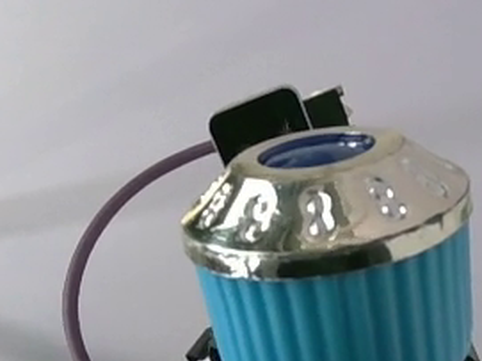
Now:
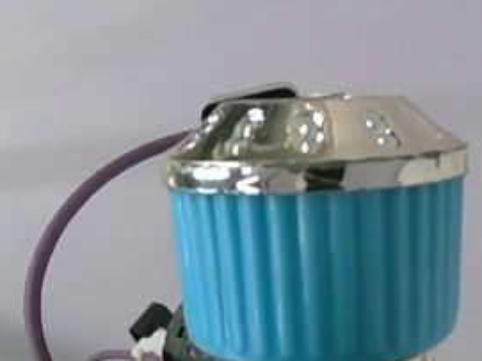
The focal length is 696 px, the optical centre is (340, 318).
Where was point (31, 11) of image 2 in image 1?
[90, 51]
